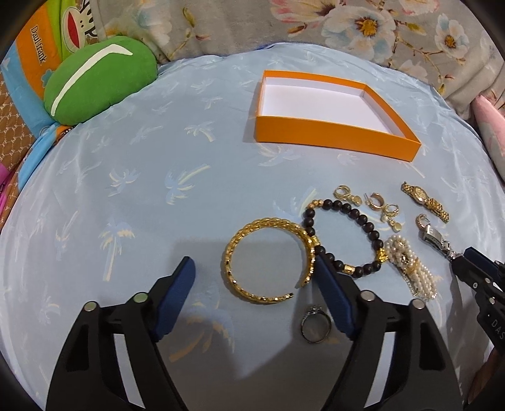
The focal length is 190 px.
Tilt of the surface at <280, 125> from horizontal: 90 deg
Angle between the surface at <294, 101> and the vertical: 88 deg
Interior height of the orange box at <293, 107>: 30 millimetres
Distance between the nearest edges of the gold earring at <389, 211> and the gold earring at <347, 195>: 21 millimetres
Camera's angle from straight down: 37 deg
